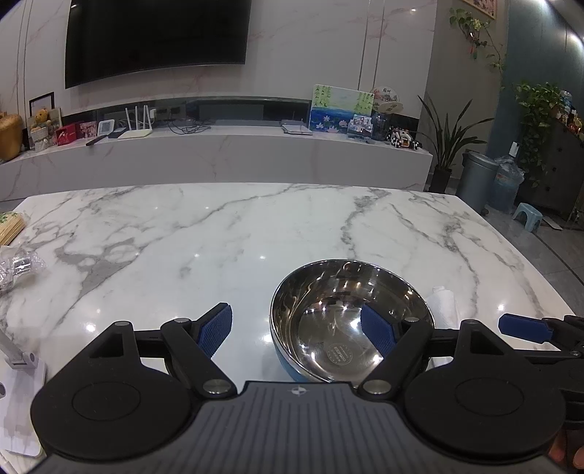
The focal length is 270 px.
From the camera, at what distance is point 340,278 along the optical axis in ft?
0.77

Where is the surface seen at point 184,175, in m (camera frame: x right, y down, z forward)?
(-0.601, -0.360, 1.339)

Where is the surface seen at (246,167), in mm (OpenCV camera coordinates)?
(-267, -395, 1380)

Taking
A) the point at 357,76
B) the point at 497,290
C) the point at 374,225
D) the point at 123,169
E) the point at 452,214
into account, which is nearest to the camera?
the point at 497,290

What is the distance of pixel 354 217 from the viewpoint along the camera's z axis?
45.9 centimetres

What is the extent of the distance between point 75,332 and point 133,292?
8.5cm

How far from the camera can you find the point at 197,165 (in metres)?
1.33

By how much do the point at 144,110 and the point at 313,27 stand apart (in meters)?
1.08

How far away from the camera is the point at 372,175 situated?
1.49m

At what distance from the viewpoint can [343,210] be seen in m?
0.47

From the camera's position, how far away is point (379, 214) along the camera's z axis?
479 millimetres

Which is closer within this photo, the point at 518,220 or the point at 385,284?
the point at 385,284

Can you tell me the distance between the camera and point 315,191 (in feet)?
1.73

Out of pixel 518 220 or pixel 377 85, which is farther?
pixel 518 220

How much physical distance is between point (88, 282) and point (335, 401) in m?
0.34

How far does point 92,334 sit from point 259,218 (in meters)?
0.29

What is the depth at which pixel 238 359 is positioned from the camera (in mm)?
219

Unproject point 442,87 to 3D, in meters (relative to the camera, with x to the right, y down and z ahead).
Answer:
(0.997, -1.066, 1.447)

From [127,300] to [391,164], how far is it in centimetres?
151.1

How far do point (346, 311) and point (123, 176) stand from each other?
1503 mm

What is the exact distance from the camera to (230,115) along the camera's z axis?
1.44 m

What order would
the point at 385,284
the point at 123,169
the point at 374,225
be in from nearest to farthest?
the point at 385,284 → the point at 374,225 → the point at 123,169
